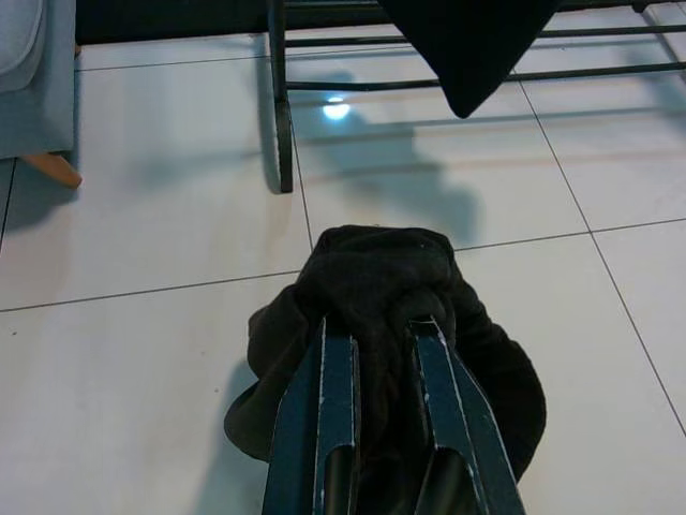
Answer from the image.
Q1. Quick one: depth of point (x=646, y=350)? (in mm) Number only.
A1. 825

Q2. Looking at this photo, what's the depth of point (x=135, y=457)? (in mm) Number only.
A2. 681

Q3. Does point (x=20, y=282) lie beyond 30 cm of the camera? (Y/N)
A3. Y

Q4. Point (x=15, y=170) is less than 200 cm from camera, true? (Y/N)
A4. Y

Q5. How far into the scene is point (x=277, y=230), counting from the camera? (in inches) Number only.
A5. 34

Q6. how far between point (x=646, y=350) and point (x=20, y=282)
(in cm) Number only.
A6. 118

